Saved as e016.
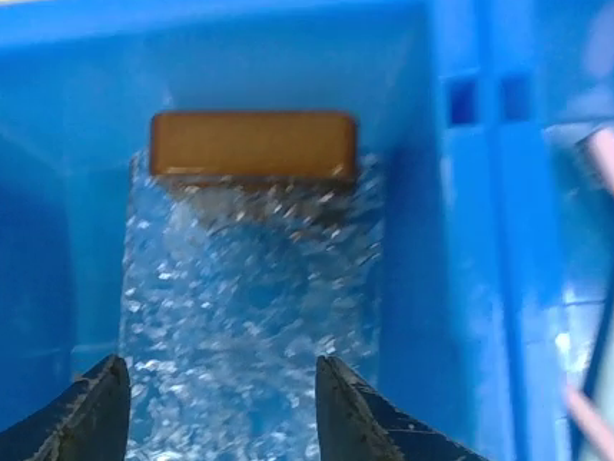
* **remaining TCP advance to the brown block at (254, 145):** 62mm
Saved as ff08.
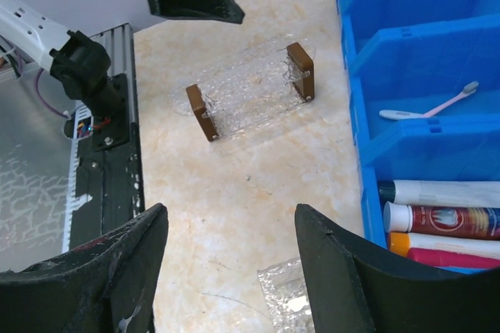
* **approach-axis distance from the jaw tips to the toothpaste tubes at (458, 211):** 92mm
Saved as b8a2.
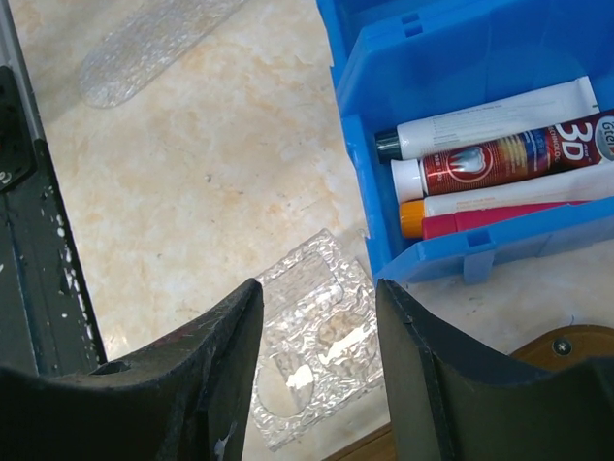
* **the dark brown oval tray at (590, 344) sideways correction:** right: 164mm
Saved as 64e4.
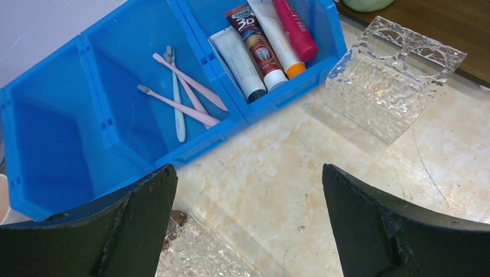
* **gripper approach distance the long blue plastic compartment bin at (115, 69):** 253mm
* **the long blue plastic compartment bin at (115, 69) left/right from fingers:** left: 211mm
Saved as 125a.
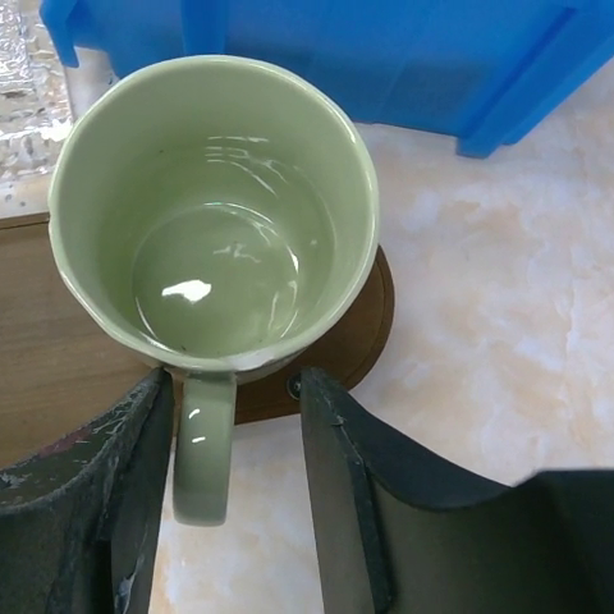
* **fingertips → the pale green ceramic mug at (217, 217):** 66mm
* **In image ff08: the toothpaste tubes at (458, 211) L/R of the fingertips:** right
